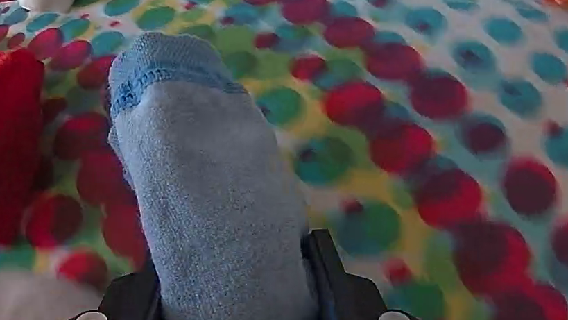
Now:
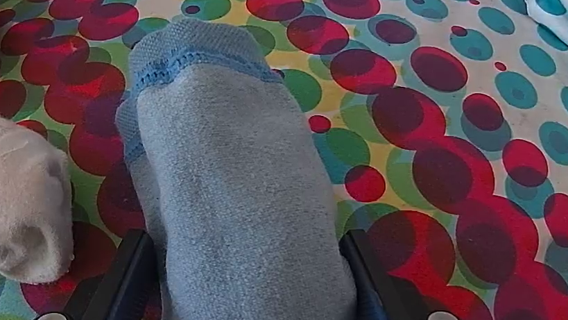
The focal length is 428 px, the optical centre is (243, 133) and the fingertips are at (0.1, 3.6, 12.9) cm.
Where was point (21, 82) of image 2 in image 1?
[77, 200]
